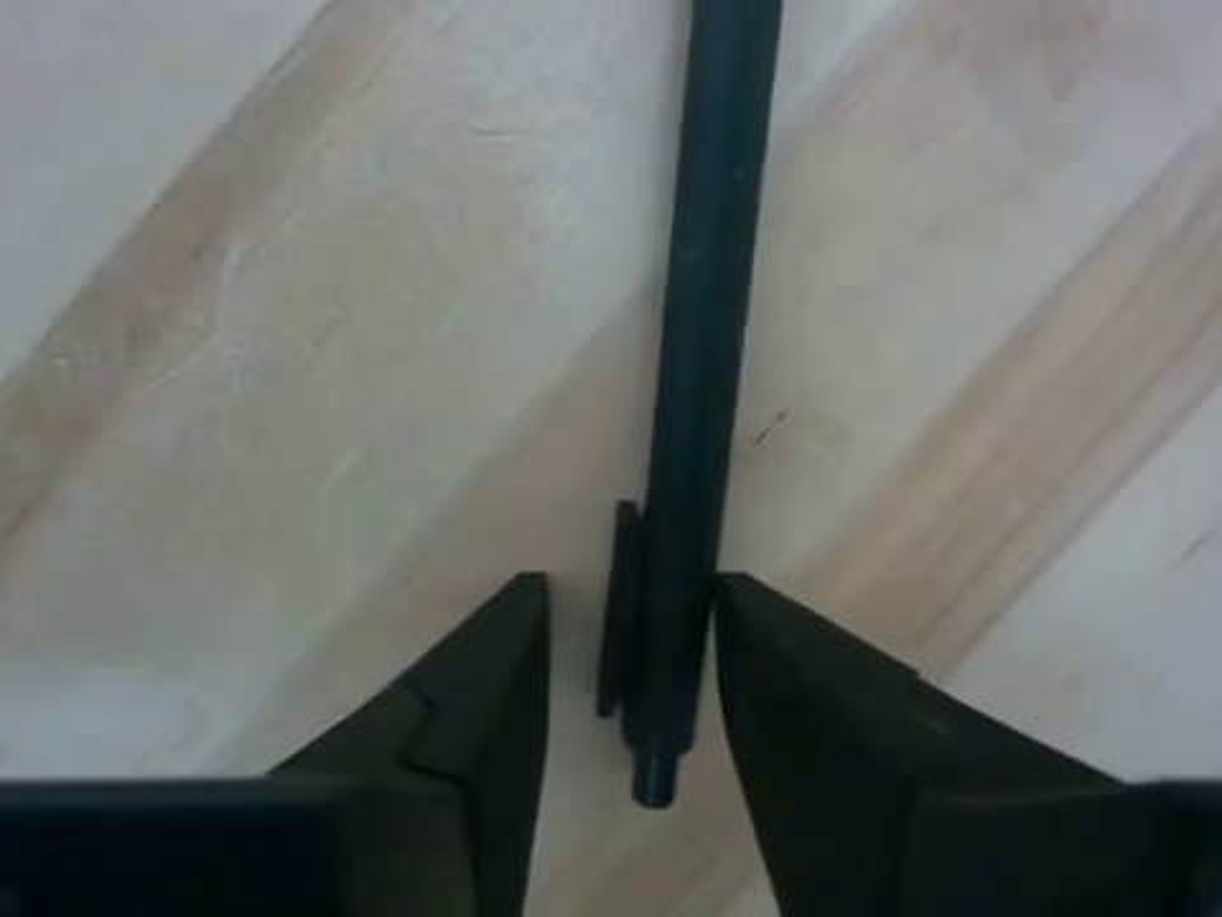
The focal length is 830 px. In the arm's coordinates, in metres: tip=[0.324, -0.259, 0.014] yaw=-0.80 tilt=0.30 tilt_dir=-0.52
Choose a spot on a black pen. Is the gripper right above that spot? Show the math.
Black pen: pixel (698, 383)
Where the gripper would land: (633, 609)
Gap right in the picture ≈ 0.005 m
Gap up in the picture ≈ 0.031 m
Picture right, in the arm's axes = (cos(yaw), sin(yaw)) = (cos(-0.80), sin(-0.80)) = (0.697, -0.717)
Picture up, in the arm's axes = (-sin(yaw), cos(yaw)) = (0.717, 0.697)
Move = gap right · picture right + gap up · picture up = 0.005 · (0.697, -0.717) + 0.031 · (0.717, 0.697) = (0.026, 0.018) m
Target = tip + move = (0.324, -0.259) + (0.026, 0.018) = (0.350, -0.241) m
Distance to move = √(0.026² + 0.018²) = 0.032 m
Lined up (within 0.02 m)? 0.032 ≥ 0.02, so no
